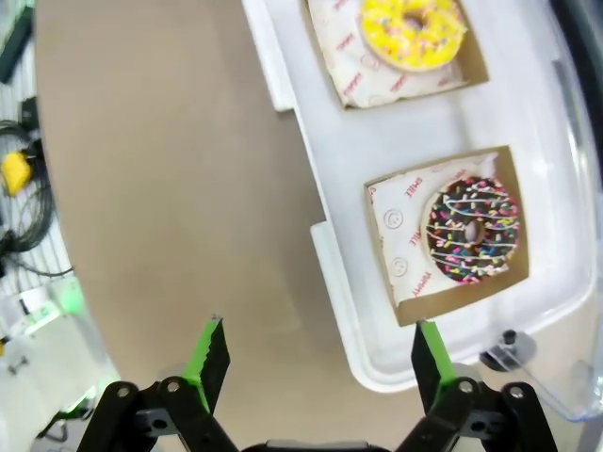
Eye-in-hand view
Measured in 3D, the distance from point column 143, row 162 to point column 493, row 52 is 14 in.
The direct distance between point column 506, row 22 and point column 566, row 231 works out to 9 in.
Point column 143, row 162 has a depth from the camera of 12 in.
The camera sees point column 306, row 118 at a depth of 11 in.
